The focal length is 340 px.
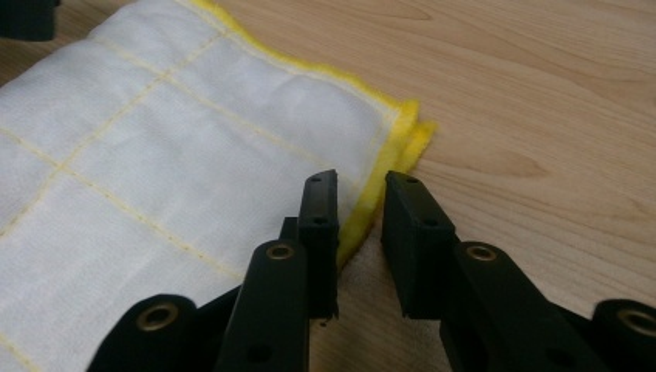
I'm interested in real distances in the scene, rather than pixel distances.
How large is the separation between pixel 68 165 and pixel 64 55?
0.254ft

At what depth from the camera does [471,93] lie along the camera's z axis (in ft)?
0.466

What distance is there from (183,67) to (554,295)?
15.1 centimetres

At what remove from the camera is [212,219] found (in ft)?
0.308

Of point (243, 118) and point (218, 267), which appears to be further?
point (243, 118)

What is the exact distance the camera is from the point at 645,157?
0.412ft

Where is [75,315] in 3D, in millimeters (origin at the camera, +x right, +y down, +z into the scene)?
(-77, 39, 101)

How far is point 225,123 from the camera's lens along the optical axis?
11.2 cm

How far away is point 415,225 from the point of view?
71mm

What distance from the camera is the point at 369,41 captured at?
0.519ft

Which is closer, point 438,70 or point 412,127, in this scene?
point 412,127

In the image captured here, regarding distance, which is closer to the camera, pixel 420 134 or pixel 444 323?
pixel 444 323

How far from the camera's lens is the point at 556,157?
0.126 meters

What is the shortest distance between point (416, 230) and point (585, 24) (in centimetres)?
16.4

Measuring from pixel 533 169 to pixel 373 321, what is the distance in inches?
3.20

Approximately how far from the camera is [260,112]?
0.115m

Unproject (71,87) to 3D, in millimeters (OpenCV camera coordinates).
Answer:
(-97, -37, 126)

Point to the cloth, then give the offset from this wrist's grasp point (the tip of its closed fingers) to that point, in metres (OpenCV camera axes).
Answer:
(157,172), offset (-0.060, -0.010, -0.012)
